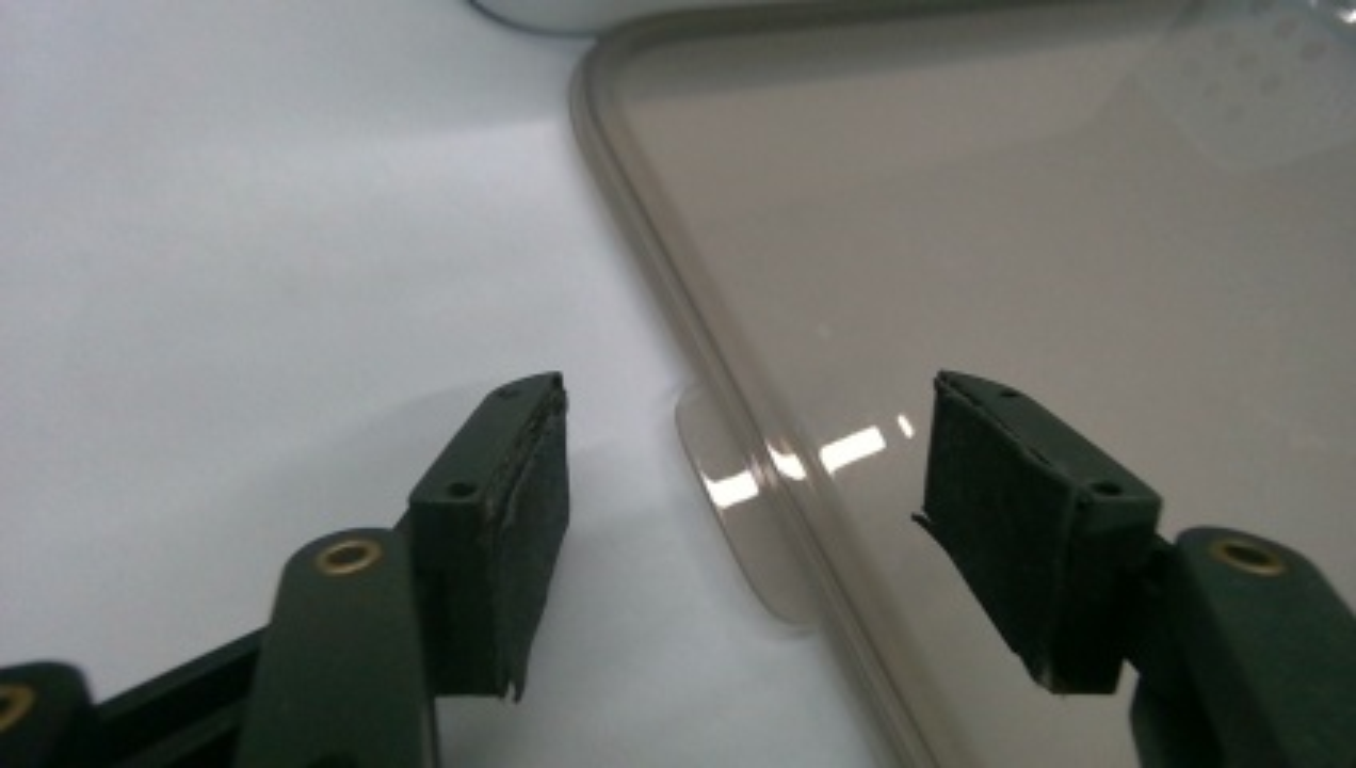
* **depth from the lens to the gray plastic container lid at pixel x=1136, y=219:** 0.179 meters
